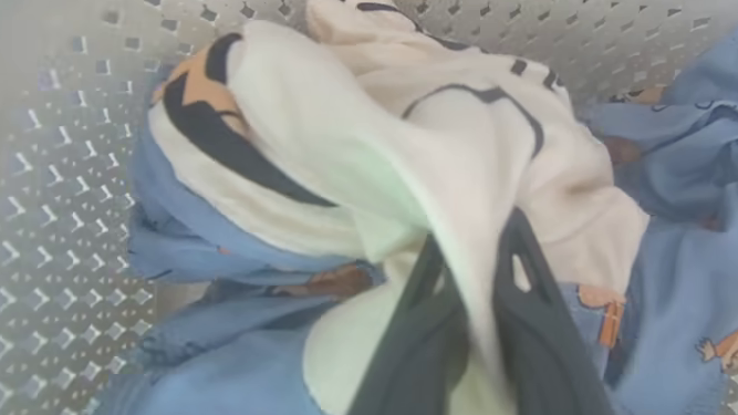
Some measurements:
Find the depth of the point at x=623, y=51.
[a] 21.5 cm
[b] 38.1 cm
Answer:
[a]
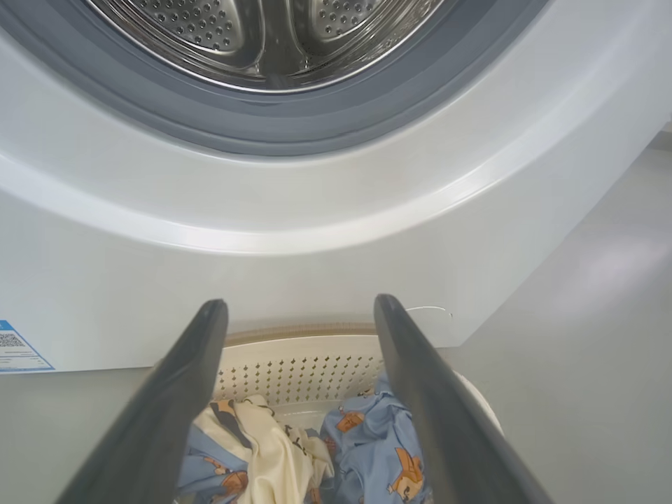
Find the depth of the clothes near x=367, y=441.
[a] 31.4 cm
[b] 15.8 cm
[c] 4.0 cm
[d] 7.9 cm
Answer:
[a]
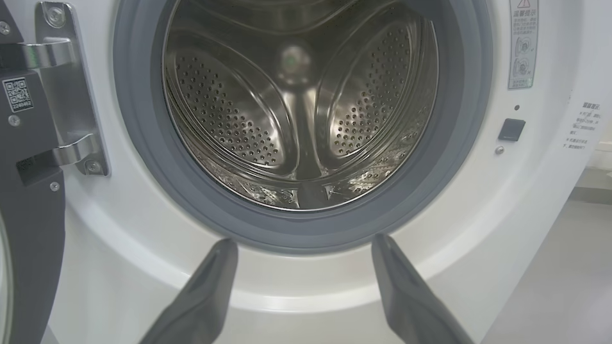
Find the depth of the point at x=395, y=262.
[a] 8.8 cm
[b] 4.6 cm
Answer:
[a]
